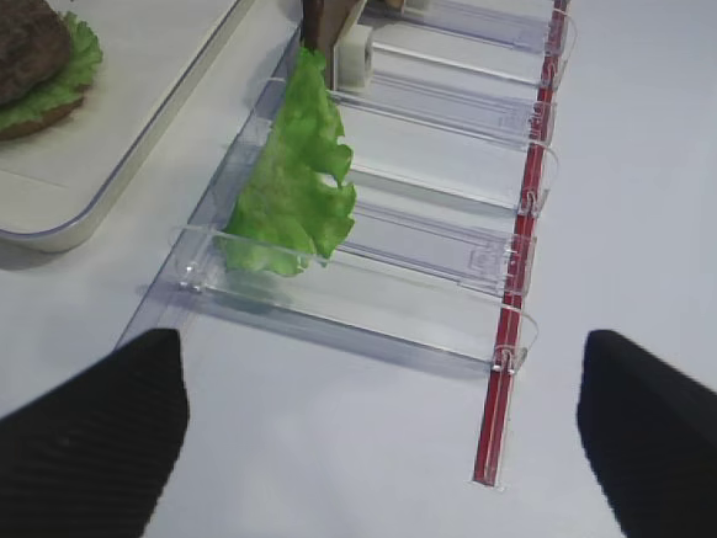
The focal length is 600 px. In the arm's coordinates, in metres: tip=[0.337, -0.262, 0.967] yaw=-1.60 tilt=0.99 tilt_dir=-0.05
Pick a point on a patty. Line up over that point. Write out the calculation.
Patty: pixel (30, 35)
Going straight down, the gripper lands at: (371, 518)
Error right in the picture ≈ -0.204 m
Error up in the picture ≈ 0.250 m
Picture right, in the arm's axes = (cos(yaw), sin(yaw)) = (cos(-1.60), sin(-1.60)) = (-0.029, -1.000)
Picture up, in the arm's axes = (-sin(yaw), cos(yaw)) = (1.000, -0.029)
Move = error right * picture right + error up * picture up = -0.204 * (-0.029, -1.000) + 0.250 * (1.000, -0.029) = (0.256, 0.197) m
New position = tip + move = (0.337, -0.262) + (0.256, 0.197) = (0.593, -0.065) m
Distance to move = sqrt(0.256^2 + 0.197^2) = 0.323 m
Already lined up (within 0.02 m)? 0.323 >= 0.02, so no
